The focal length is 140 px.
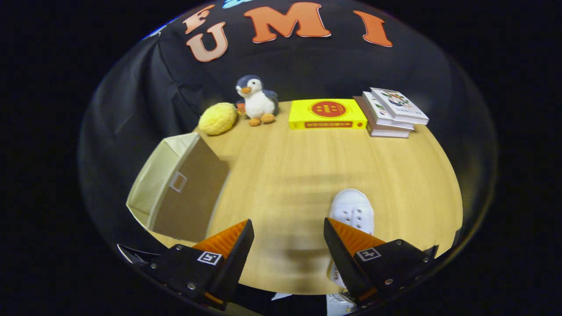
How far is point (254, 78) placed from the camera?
0.422 meters

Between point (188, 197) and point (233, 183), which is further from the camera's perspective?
point (233, 183)

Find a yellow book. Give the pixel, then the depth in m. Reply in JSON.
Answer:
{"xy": [327, 113], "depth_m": 0.442}

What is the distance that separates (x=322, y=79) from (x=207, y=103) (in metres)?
0.818

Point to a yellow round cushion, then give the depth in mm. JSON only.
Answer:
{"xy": [217, 118], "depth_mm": 490}

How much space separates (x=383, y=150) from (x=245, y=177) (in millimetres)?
407

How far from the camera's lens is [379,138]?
1.238 feet

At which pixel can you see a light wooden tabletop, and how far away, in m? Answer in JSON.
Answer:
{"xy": [308, 166], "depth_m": 0.367}

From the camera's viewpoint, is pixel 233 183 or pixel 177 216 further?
pixel 233 183

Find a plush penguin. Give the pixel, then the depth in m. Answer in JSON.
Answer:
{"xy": [257, 100], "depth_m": 0.472}

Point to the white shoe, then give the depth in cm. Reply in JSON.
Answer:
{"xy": [352, 210], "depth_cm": 22.5}

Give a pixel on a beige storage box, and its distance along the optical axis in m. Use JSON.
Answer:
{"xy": [175, 186], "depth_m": 0.216}

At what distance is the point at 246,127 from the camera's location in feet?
1.794

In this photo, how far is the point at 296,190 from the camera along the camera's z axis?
330mm

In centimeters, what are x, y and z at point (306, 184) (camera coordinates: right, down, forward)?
(5.1, 5.7, 33.6)

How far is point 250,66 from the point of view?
560mm

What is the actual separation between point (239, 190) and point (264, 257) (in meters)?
0.203

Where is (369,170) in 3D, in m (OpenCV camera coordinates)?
(0.211, 0.021, 0.319)

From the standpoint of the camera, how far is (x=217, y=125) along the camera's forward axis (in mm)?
502

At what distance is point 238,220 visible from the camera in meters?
0.301

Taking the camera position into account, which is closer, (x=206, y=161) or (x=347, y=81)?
(x=206, y=161)

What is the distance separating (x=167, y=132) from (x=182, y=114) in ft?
0.630

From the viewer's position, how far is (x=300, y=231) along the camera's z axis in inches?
10.46
